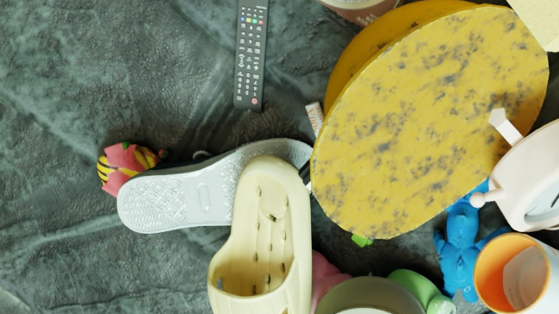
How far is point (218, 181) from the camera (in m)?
0.86
